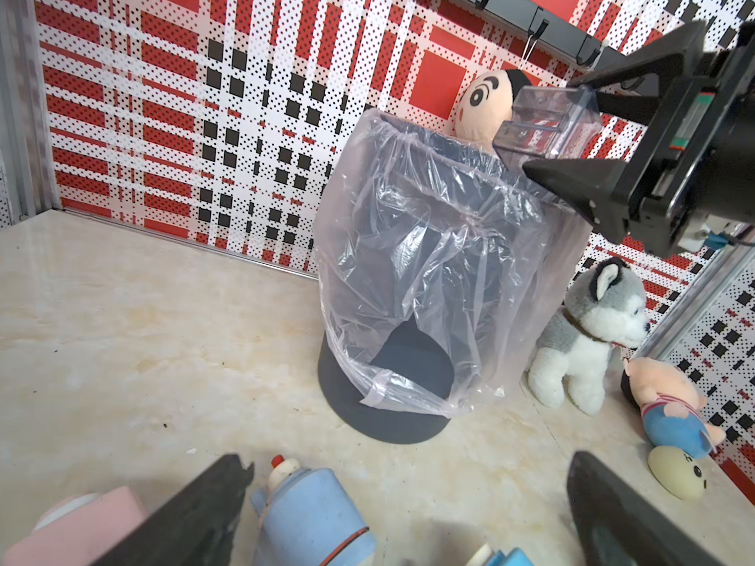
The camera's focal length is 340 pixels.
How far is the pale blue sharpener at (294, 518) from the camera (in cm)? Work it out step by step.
True size ≈ 6.9 cm
Edges: (258, 518), (362, 518)
Size in the image = 362 - 258 = 104 px
Distance = focal length · true size / size in the image = 340 · 6.9 / 104 = 22.6 cm
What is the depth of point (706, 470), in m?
0.551
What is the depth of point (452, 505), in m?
0.347
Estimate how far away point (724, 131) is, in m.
0.164
